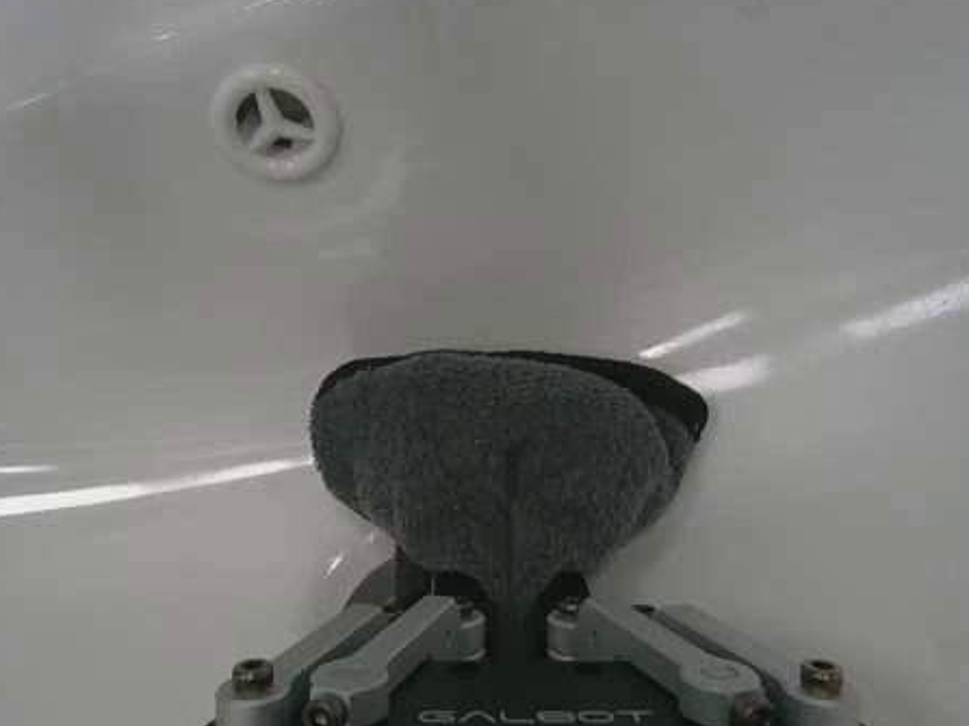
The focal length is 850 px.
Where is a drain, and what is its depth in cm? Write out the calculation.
Pixel: (274, 122)
Endpoints: (239, 73), (313, 172)
Size in pixels = sqrt((313 - 239)^2 + (172 - 73)^2) = 124 px
Physical size ≈ 2.7 cm
Distance from the camera = focal length * physical size / size in pixels = 850 * 2.7 / 124 = 18.5 cm
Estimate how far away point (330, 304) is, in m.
0.216
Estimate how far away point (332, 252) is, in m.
0.209
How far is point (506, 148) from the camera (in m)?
0.189
